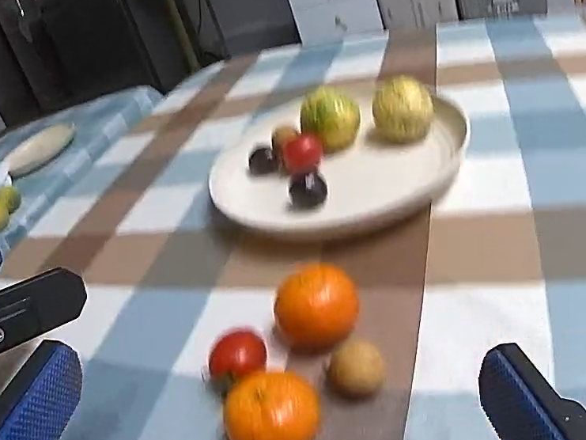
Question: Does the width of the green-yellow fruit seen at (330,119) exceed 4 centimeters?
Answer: yes

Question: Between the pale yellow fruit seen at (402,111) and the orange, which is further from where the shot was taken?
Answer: the pale yellow fruit

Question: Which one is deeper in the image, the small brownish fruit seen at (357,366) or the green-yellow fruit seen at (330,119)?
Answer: the green-yellow fruit

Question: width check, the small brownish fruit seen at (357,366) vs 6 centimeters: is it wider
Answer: no

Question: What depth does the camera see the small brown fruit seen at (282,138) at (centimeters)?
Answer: 40.1 centimeters

